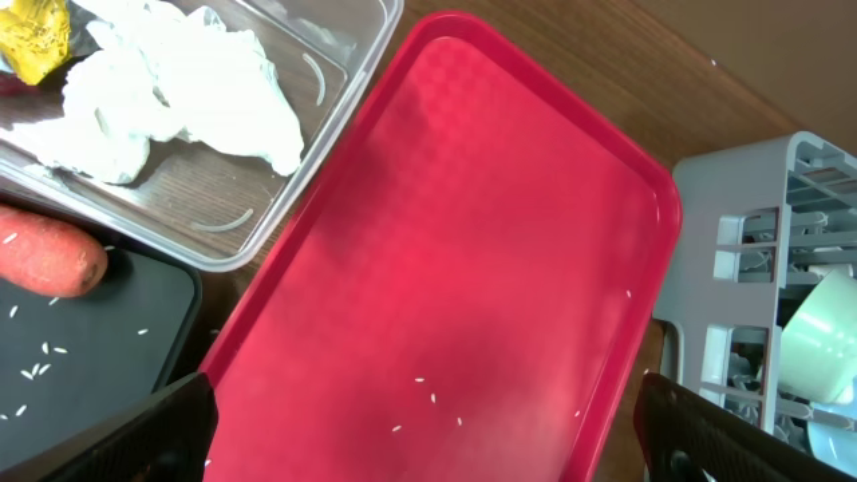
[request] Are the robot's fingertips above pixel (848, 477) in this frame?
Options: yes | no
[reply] yes
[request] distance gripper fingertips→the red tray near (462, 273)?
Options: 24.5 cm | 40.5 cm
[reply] 24.5 cm
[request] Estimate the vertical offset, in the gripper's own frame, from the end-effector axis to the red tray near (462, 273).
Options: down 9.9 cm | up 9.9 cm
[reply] down 9.9 cm
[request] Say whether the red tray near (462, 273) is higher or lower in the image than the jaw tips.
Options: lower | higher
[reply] higher
